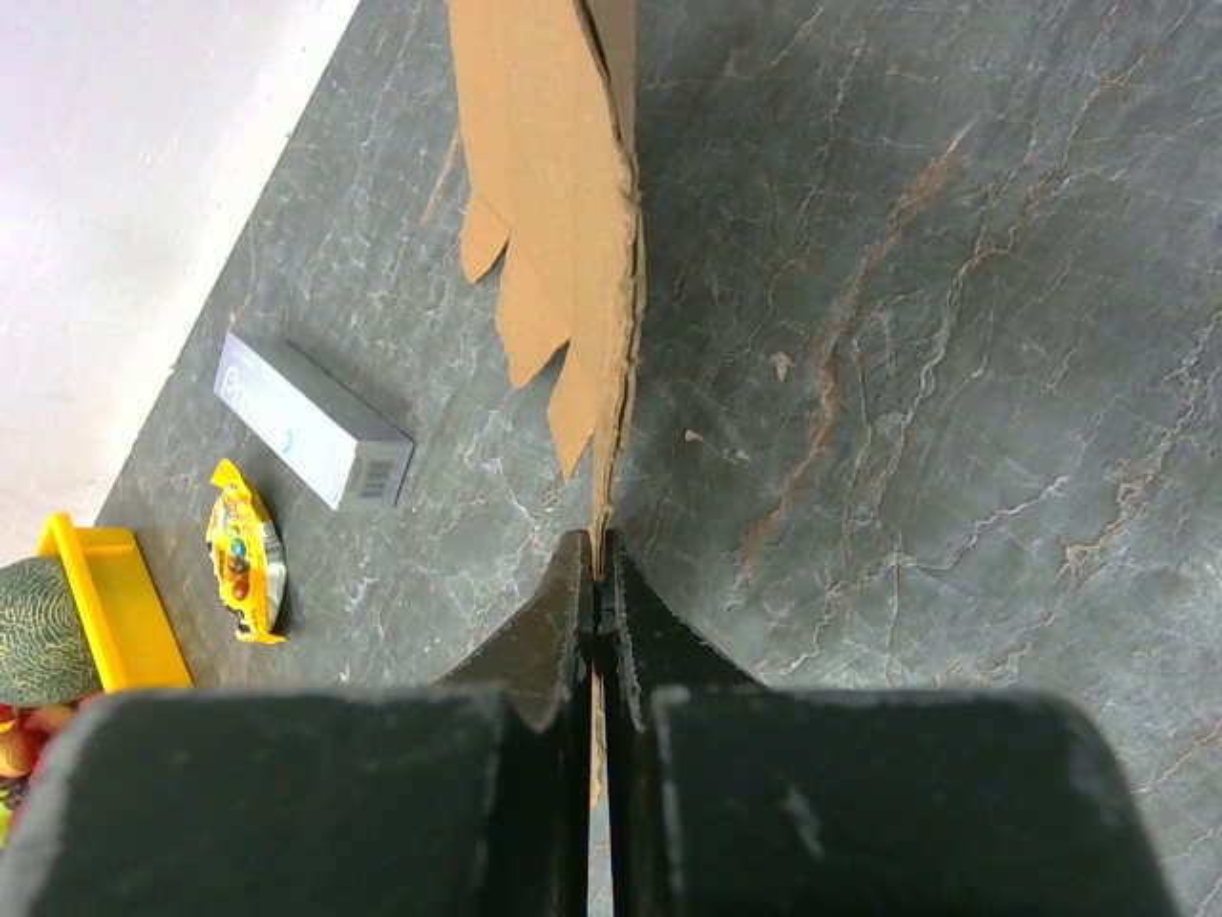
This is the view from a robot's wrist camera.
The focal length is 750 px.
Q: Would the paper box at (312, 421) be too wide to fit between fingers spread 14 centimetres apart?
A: no
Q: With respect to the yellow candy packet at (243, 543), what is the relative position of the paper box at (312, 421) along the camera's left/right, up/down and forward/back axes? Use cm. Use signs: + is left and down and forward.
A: (-7.8, -7.8, -7.9)
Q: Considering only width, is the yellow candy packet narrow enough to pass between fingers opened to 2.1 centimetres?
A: no
